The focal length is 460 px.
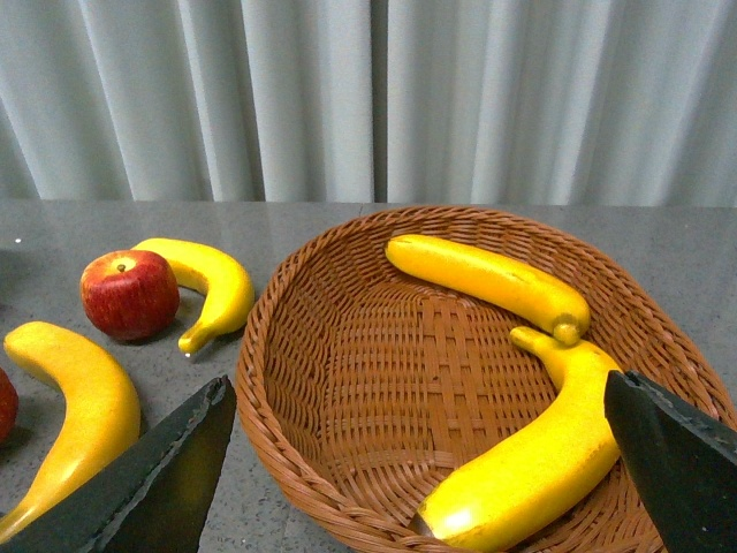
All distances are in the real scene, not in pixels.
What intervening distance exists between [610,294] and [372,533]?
24.6 cm

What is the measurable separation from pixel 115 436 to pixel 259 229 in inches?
13.53

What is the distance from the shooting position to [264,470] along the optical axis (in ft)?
0.854

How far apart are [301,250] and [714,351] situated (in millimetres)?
329

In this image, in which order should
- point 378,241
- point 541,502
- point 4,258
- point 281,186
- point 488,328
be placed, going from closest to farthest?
point 541,502 → point 488,328 → point 378,241 → point 4,258 → point 281,186

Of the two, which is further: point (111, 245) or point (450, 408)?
point (111, 245)

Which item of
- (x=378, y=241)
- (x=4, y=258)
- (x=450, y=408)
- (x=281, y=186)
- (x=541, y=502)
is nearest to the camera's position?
(x=541, y=502)

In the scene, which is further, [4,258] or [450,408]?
[4,258]

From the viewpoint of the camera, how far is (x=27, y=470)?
0.264 meters

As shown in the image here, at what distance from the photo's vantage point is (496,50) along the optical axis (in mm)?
530

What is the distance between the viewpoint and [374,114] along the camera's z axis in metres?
0.590

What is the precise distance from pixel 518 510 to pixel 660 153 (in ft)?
1.858

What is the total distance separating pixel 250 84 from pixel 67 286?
1.080 ft

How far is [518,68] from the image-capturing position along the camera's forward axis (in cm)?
54.5

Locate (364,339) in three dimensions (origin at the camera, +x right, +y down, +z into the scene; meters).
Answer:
(-0.004, 0.044, 0.350)

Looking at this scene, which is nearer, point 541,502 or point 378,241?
point 541,502

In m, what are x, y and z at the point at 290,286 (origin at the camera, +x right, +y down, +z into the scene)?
(-0.056, 0.003, 0.330)

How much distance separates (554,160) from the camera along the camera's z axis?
0.608m

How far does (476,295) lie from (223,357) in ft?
0.679

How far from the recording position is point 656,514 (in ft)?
0.282

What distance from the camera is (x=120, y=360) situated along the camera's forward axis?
0.347 metres

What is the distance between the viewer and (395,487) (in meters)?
0.241

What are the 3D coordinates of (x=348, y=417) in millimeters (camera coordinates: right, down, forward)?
(-13, 83, 282)
